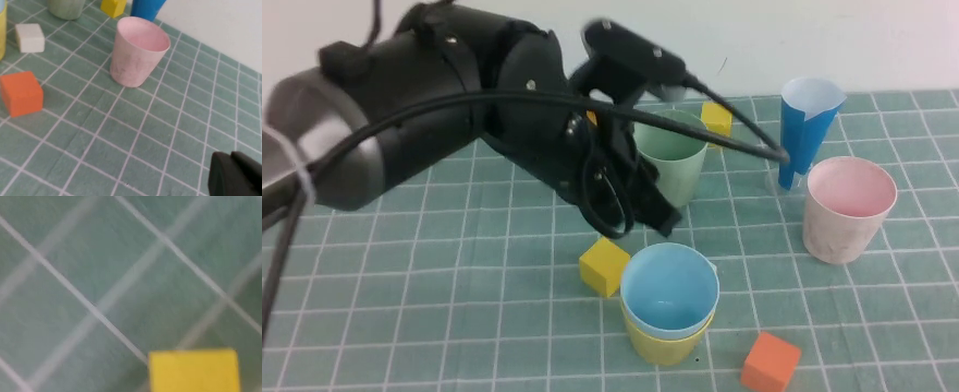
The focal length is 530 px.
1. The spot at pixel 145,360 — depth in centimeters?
Close to 27.6cm.
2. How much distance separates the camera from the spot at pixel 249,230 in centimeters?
Somewhere near 28.1cm.
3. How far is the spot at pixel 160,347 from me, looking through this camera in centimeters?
27.6cm, roughly.
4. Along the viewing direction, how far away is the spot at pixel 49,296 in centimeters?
Estimated at 28.5cm.
